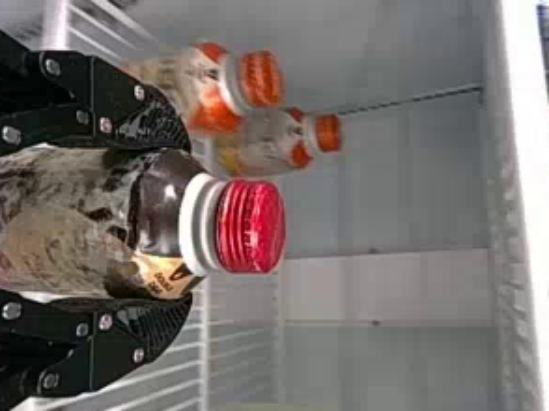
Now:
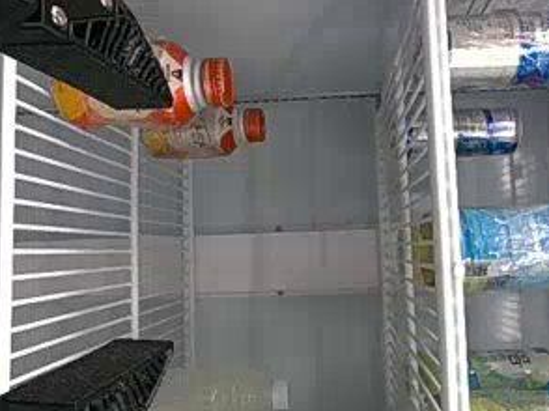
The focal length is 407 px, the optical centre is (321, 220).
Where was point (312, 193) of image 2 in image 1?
[409, 208]
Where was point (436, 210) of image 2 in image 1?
[519, 200]
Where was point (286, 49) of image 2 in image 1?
[358, 44]
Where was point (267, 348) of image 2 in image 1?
[362, 387]
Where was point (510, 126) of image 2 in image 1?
out of view
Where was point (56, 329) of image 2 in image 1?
hidden
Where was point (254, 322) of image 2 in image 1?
[347, 355]
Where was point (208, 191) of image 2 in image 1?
[298, 212]
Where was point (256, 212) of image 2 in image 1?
[347, 232]
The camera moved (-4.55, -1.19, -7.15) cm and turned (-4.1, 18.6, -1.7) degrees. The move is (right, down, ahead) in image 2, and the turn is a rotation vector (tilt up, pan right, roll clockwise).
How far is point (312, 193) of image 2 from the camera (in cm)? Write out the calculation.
Same point in image 1: (409, 208)
Lens distortion: small
Without the rotation = (409, 208) rotated by (4.1, -18.6, 1.7) degrees = (276, 180)
Shift in x = 276 - 312 = -36 px
Pixels from centre = 276 - 321 = -45 px
Depth = (focal length * move right - pixels from centre * move ahead) / shift = (407 * (-4.55) - (-45) * (-7.15)) / (-36) = (-1851.85 - 321.75) / (-36) = -2173.6 / (-36) = 60.4 cm
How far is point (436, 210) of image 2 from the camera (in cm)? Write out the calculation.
Same point in image 1: (519, 200)
Lens distortion: small
Without the rotation = (519, 200) rotated by (4.1, -18.6, 1.7) degrees = (375, 177)
Shift in x = 375 - 436 = -61 px
Pixels from centre = 375 - 321 = 54 px
Depth = (focal length * move right - pixels from centre * move ahead) / shift = (407 * (-4.55) - 54 * (-7.15)) / (-61) = (-1851.85 - (-386.1)) / (-61) = -1465.75 / (-61) = 24.0 cm
